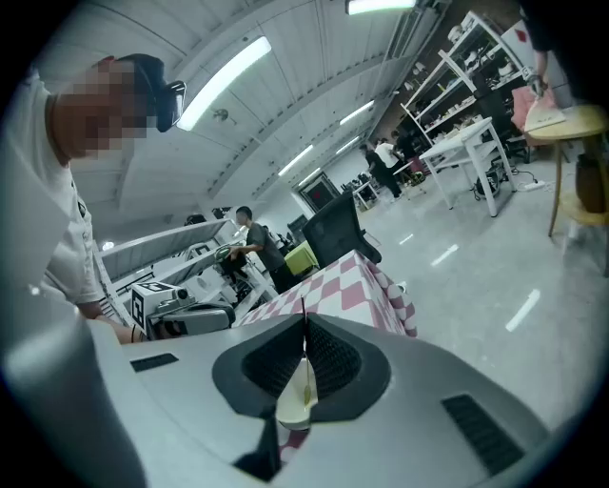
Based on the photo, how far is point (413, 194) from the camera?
2.75 metres

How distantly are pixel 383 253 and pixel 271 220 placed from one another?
367.2 cm

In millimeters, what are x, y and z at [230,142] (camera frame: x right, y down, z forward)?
(-1318, -1783, 2068)

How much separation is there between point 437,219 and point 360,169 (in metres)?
3.77

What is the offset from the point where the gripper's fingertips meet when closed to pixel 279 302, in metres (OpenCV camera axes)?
(-0.115, 0.223, 0.533)

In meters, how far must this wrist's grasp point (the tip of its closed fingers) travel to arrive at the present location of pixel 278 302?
0.60

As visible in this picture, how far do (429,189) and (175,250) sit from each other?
4.65 meters

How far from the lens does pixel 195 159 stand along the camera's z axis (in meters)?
1.82

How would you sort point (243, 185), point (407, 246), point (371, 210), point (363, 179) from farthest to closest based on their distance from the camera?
point (363, 179) > point (371, 210) > point (243, 185) > point (407, 246)

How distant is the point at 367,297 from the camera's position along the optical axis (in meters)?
0.29

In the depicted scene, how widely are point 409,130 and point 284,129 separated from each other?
154.15 inches

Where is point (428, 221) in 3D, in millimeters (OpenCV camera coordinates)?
(1700, -303, 1619)

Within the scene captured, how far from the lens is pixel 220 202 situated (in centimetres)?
317.5

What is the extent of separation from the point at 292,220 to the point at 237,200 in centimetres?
181.5

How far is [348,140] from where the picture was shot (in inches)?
172.28

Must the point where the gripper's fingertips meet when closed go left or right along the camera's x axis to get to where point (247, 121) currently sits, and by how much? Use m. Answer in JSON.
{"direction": "left", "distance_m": 0.956}

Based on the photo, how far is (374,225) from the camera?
302.4 cm

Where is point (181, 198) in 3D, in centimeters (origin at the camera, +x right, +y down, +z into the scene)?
(-237.0, -85.5, 218.1)

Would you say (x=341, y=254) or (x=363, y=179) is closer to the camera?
(x=341, y=254)

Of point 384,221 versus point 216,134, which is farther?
point 384,221

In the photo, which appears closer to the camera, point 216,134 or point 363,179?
point 216,134

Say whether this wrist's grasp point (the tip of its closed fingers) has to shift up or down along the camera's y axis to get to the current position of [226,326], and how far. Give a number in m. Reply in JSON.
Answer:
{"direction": "down", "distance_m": 0.055}

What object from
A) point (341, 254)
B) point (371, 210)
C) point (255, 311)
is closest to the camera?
point (255, 311)

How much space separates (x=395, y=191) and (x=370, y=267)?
12.249 feet

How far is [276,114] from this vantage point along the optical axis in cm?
213.5

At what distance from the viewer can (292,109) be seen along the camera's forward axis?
2.14m

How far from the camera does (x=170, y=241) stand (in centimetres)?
138.8
